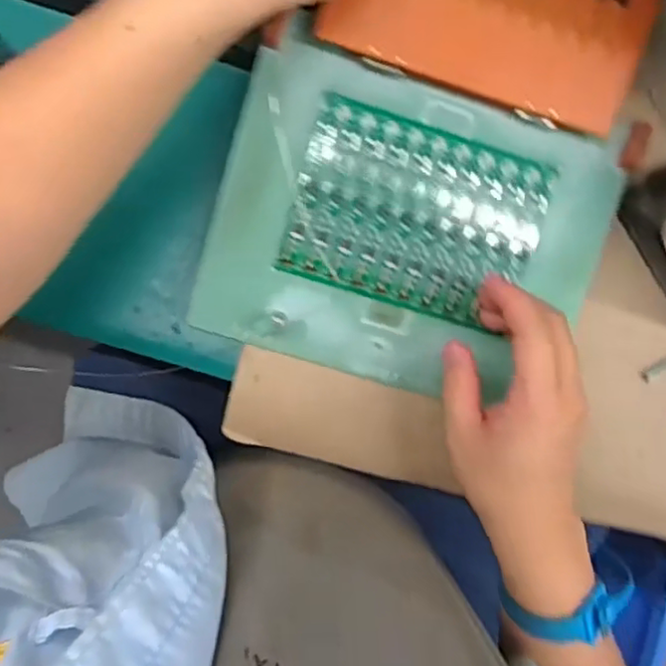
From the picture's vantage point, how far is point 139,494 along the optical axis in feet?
1.145

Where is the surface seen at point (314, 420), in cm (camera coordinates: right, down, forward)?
(-1.3, 6.2, 45.6)

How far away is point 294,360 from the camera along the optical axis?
0.448 metres

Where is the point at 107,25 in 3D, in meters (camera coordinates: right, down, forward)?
(-0.103, -0.141, 0.298)

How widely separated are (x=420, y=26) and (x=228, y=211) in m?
0.170

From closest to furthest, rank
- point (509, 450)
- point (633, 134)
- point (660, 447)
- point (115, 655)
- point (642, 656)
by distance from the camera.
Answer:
point (115, 655)
point (509, 450)
point (633, 134)
point (660, 447)
point (642, 656)

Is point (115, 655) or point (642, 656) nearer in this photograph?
point (115, 655)

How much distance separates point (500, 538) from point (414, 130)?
0.879 ft

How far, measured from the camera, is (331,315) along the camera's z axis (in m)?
0.448

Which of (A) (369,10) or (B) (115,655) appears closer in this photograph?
(B) (115,655)

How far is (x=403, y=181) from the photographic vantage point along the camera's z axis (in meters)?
0.436

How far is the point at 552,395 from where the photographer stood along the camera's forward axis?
0.372m

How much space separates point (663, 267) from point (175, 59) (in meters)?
0.359

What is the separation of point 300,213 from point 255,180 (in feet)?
0.120

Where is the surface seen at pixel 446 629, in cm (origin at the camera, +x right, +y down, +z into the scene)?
(6.4, 16.6, 36.2)

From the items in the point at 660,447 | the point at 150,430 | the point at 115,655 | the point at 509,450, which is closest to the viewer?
the point at 115,655

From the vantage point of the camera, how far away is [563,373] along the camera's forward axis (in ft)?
1.252

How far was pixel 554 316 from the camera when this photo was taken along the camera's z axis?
0.396 meters

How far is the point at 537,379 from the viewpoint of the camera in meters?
0.367

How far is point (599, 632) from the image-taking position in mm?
394

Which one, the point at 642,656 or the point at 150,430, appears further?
the point at 642,656

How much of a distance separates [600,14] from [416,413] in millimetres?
281

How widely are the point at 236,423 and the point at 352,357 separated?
9.4 cm
